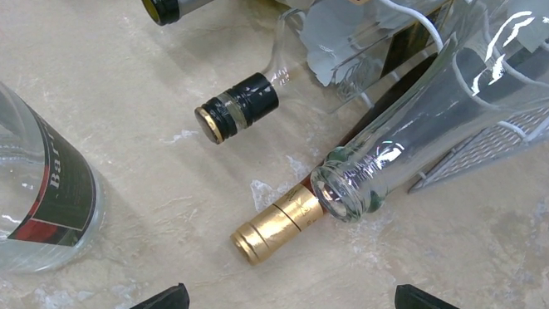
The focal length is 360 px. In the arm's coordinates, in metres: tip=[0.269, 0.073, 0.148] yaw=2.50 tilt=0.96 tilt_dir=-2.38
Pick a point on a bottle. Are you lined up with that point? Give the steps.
Bottle: at (20, 193)
Going straight down, the gripper lands at: (248, 285)
Gap right in the image ≈ -0.111 m
Gap up in the image ≈ 0.040 m
Image right, in the arm's axes = (cos(yaw), sin(yaw)) = (cos(2.50), sin(2.50)) = (-0.801, 0.598)
Image up, in the arm's axes = (-sin(yaw), cos(yaw)) = (-0.598, -0.801)
Move = gap right · image right + gap up · image up = -0.111 · (-0.801, 0.598) + 0.040 · (-0.598, -0.801) = (0.065, -0.098) m
New position = tip + move = (0.269, 0.073) + (0.065, -0.098) = (0.334, -0.025) m
Length of the move = √(0.065² + (-0.098)²) = 0.118 m
Lined up (within 0.02 m)? 0.118 ≥ 0.02, so no
